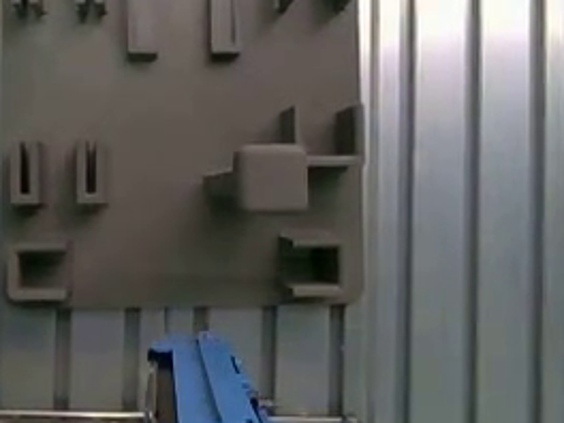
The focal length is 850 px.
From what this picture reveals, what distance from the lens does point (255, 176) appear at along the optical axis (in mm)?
350

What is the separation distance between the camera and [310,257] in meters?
0.469

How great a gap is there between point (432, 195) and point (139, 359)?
198 mm

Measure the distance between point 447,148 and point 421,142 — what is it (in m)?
0.016

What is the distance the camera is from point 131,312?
0.485m

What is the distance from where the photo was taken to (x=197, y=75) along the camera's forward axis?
0.479 m

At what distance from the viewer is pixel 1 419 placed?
0.445 m

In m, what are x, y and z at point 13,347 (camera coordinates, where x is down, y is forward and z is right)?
(0.078, 0.472, -0.153)

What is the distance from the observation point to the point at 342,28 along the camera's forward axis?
49.7 cm

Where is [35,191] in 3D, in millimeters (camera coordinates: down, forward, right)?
(-11, 447, -134)

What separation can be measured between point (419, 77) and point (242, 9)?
11.5cm

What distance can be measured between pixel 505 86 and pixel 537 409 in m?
0.193

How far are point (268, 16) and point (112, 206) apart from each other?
142 millimetres

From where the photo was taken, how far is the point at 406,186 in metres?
0.515

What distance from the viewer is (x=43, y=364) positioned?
475mm

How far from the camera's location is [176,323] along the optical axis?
0.487 metres

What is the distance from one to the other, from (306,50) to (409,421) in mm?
226

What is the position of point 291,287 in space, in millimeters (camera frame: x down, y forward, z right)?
(40, 461, 4)
